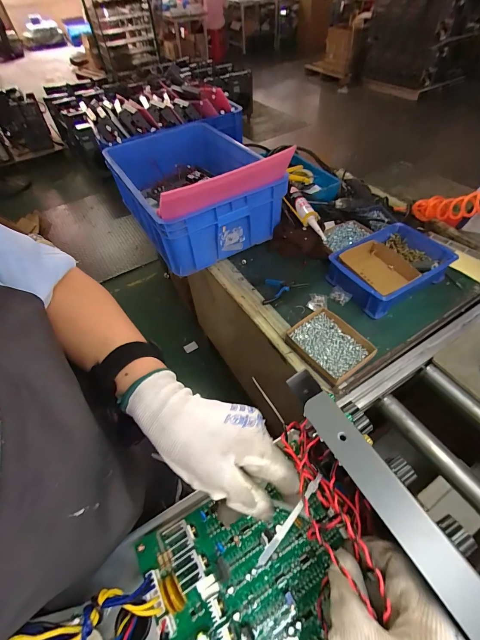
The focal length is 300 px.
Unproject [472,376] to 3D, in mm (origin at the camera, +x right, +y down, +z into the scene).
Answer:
(554, 134, 704)

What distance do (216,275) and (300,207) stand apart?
0.342 metres

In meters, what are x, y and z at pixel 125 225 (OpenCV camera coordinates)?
(-0.913, -0.756, 2.351)

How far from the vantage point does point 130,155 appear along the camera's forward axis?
113.1cm

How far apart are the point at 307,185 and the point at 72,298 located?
3.302 ft

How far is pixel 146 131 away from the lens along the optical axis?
3.700 feet

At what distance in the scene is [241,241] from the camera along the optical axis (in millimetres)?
958

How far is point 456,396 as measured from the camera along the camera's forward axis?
688 millimetres

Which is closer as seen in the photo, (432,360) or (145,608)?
(145,608)

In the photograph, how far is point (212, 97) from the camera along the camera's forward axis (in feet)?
3.808

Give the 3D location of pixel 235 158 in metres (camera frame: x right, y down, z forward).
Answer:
(-0.017, -0.600, 1.096)

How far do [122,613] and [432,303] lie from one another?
0.892 metres

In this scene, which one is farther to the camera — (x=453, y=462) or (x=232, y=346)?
(x=232, y=346)

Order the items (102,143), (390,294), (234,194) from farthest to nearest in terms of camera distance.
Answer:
(102,143) → (234,194) → (390,294)

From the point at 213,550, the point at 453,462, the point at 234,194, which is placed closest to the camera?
the point at 213,550

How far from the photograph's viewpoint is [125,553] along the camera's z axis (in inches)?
10.92

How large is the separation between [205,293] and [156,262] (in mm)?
1131

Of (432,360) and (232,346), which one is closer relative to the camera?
(432,360)

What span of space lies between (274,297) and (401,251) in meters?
0.425

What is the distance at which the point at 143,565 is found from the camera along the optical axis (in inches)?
10.00

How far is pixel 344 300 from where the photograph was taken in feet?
2.692

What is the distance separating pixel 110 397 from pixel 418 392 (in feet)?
2.902

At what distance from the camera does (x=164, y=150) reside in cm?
116.3
